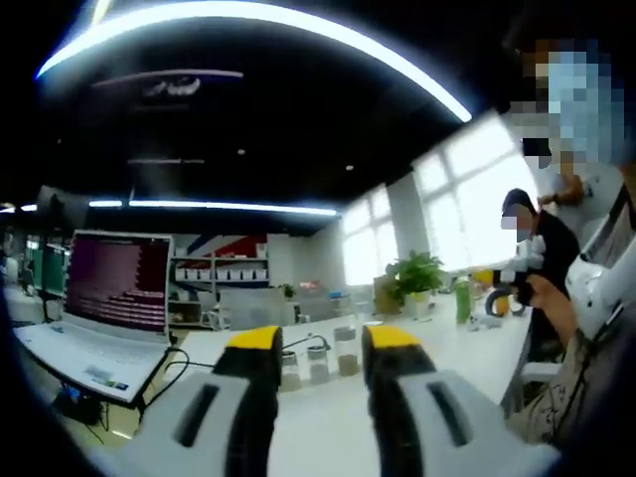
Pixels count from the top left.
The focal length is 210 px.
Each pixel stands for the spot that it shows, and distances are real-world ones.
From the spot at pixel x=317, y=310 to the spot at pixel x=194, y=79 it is 2.41 m.
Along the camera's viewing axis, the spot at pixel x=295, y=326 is 1.18 m out.
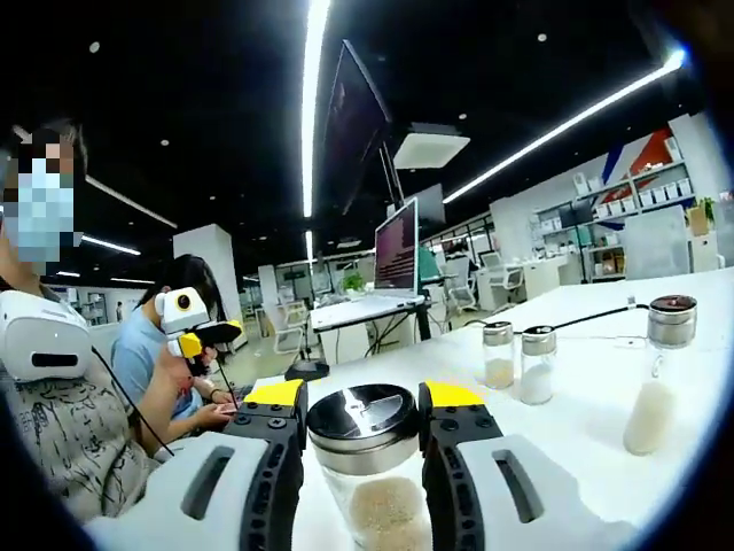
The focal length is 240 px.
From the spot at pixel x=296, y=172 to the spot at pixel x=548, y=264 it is 3.94 m.
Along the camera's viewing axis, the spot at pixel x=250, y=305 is 5.18 m out.
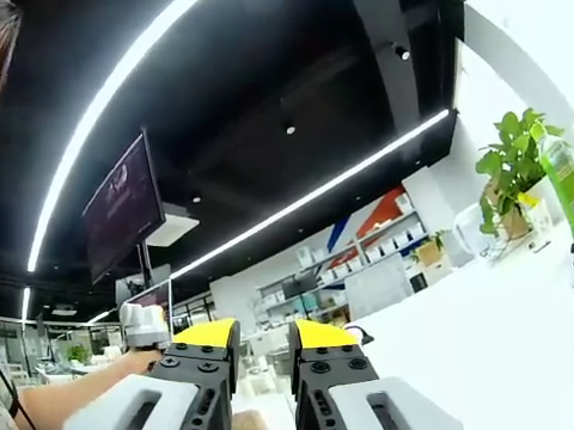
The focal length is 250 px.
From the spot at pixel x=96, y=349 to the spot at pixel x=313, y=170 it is 6.12 m.
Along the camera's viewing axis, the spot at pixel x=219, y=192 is 3.56 m out.
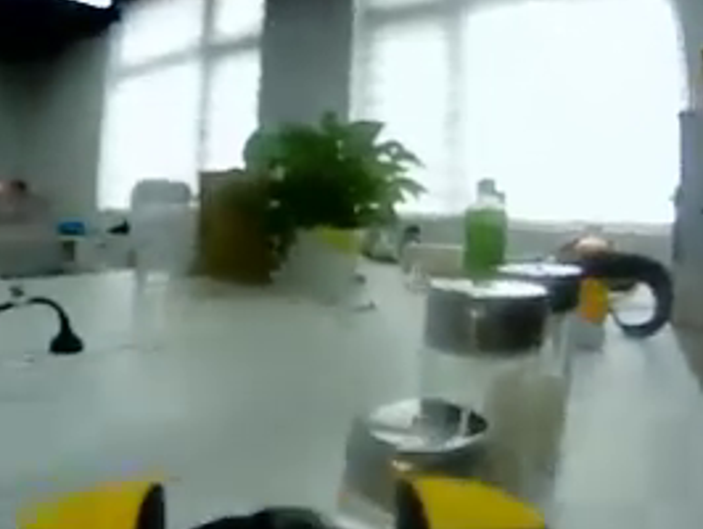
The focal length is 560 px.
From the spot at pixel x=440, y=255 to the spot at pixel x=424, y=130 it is 1.62 m.
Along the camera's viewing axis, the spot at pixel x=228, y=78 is 3.46 m out.
